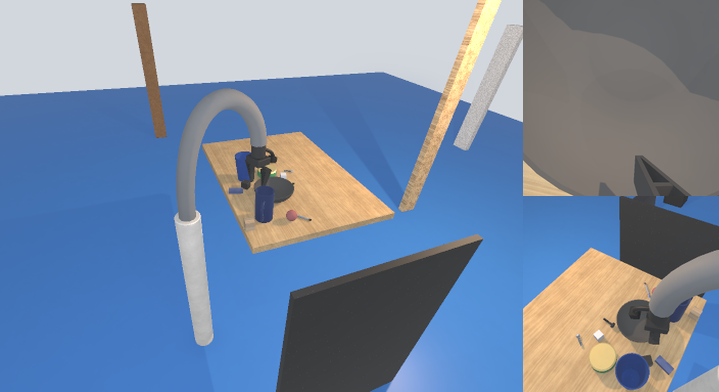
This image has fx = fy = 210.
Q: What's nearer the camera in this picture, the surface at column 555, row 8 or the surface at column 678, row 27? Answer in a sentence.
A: The surface at column 555, row 8 is nearer.
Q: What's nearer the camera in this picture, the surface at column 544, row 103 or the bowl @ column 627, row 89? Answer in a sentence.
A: The surface at column 544, row 103 is nearer.
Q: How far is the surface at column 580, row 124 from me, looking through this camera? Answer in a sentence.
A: The camera is 0.128 m from the surface at column 580, row 124.
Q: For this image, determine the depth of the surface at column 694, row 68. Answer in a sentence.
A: I'd say 0.141 m.
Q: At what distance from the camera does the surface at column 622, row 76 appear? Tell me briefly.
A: Estimated at 0.134 m.
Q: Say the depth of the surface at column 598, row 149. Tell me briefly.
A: Looks like 0.129 m.
